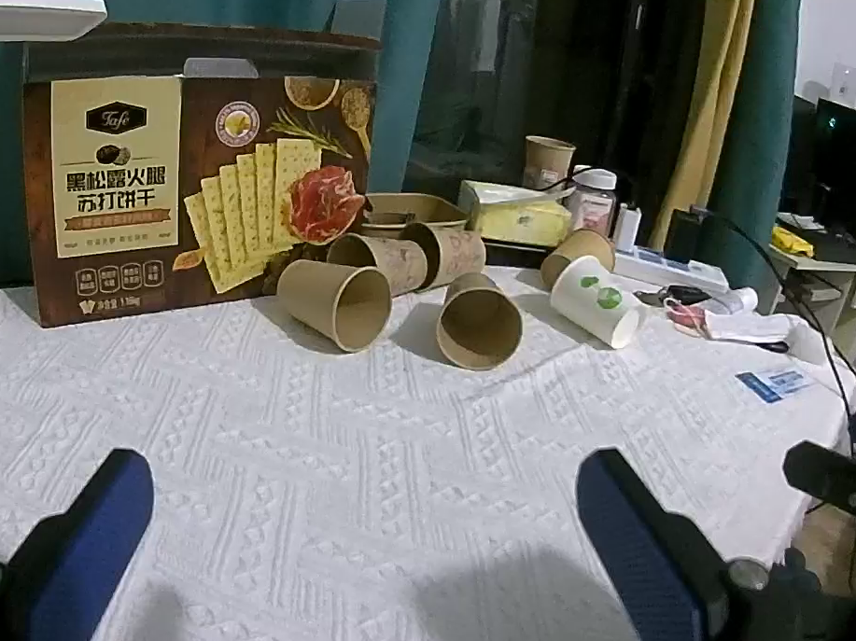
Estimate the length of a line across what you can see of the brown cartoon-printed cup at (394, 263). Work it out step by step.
Real size: about 9.8 cm
Opposite edges: (342, 236), (425, 279)
Size in pixels = sqrt((425 - 342)^2 + (279 - 236)^2) = 93 px
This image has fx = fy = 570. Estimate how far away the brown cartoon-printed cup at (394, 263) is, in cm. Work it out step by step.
Distance from the camera = focal length * real size / size in pixels = 570 * 9.8 / 93 = 60.1 cm
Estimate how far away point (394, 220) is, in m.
0.735
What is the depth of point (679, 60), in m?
1.055
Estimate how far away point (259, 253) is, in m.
0.548
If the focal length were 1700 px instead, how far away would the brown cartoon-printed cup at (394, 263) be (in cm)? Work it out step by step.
Distance from the camera = focal length * real size / size in pixels = 1700 * 9.8 / 93 = 179.1 cm
